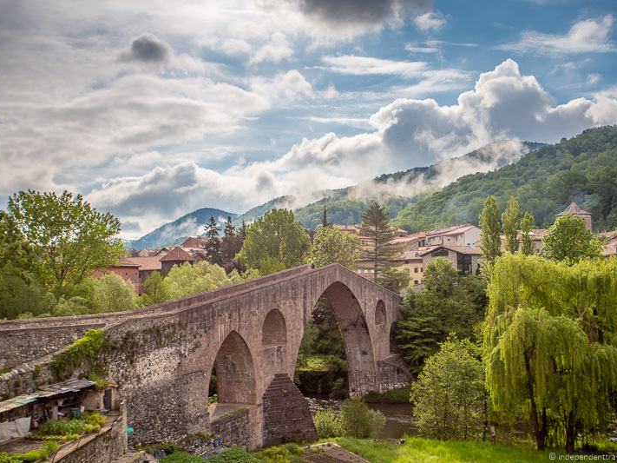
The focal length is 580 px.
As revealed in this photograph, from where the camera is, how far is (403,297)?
5081 cm

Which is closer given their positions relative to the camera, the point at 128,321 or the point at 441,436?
the point at 128,321

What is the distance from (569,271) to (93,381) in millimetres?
17883

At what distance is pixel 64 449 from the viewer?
12.6 m

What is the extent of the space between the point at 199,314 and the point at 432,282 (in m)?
30.0

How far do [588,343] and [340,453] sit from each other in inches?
412

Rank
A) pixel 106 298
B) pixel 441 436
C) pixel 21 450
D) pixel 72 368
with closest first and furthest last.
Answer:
pixel 21 450, pixel 72 368, pixel 441 436, pixel 106 298

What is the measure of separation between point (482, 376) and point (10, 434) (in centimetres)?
1892

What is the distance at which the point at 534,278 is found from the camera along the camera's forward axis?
23134mm

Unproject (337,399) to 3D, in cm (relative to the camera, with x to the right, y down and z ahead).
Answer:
(221, 1288, 4430)

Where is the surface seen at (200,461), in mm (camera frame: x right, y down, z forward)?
(-3534, 7498, 18808)

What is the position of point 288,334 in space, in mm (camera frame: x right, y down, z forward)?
(-1086, 5590, 31446)

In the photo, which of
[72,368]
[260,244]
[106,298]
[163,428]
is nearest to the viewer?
[72,368]

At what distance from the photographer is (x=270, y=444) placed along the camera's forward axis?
26.7 m

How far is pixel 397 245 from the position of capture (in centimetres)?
6102

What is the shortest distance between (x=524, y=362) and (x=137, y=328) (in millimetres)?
14050

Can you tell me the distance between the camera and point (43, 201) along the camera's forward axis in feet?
108

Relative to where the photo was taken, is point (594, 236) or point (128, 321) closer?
point (128, 321)

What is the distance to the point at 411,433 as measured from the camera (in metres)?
32.8

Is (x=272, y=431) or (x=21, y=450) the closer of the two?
(x=21, y=450)

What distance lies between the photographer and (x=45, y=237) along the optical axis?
3305 centimetres

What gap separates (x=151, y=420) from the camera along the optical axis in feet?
65.1

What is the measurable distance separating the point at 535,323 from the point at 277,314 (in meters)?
14.2
